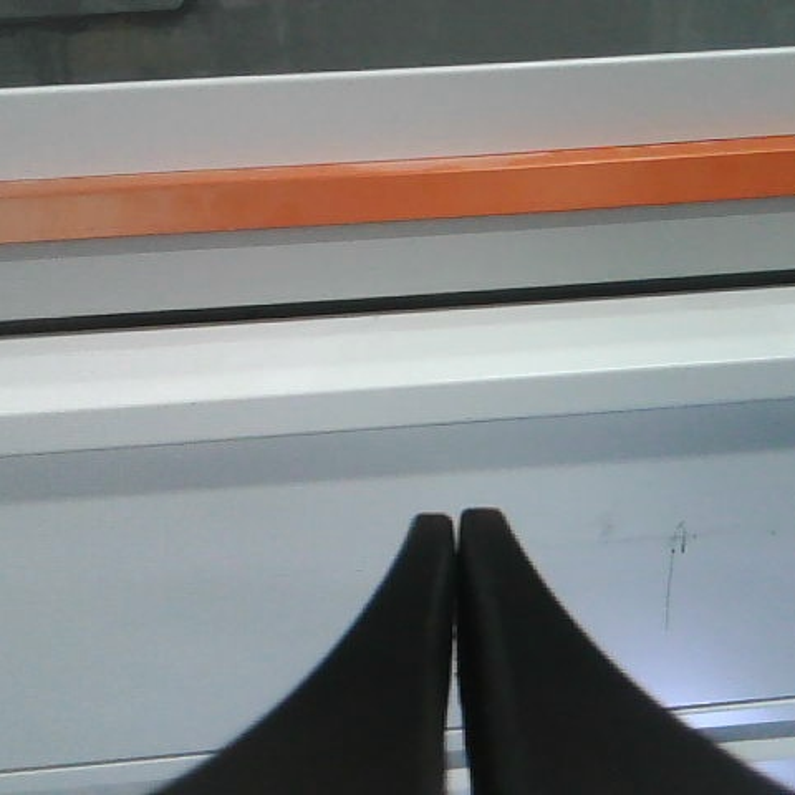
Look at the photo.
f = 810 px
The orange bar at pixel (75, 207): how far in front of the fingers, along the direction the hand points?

22.9 centimeters from the fingertips.

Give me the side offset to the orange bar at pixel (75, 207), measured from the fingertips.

I'd say 15.1 centimeters to the left.

